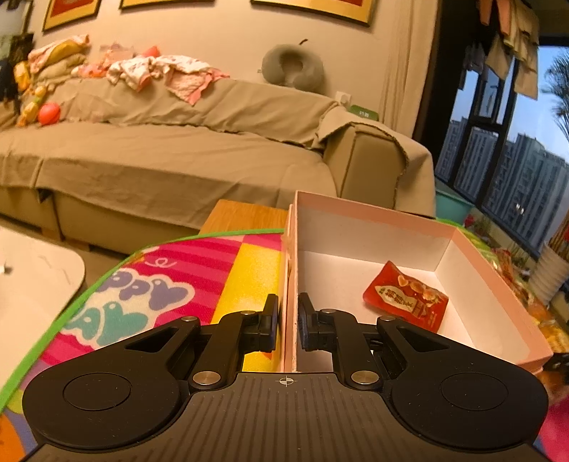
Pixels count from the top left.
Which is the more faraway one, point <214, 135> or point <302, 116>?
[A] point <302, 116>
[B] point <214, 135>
A
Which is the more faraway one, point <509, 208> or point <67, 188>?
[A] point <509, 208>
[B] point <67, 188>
A
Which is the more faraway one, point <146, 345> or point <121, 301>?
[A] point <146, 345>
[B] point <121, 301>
B
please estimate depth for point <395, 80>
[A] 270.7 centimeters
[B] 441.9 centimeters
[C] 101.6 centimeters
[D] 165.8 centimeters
C
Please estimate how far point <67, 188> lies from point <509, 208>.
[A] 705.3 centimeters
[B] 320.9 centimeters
B
